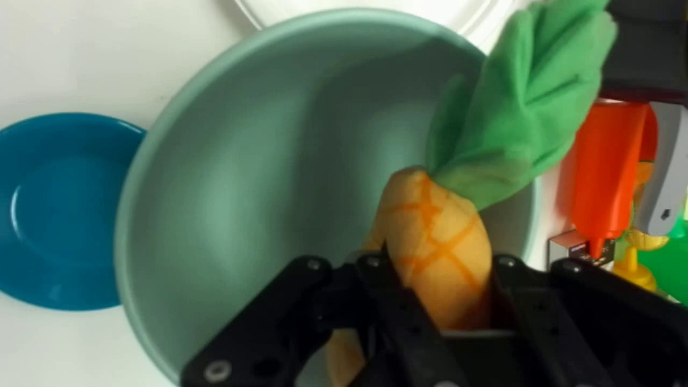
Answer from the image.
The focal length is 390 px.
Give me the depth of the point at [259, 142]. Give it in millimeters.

about 189 mm

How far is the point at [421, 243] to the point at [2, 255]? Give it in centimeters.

about 18.5 cm

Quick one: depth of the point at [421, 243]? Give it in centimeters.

about 12.1 cm

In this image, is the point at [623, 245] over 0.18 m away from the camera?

yes

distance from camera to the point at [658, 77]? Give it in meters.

about 0.202 m

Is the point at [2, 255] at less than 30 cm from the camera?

yes

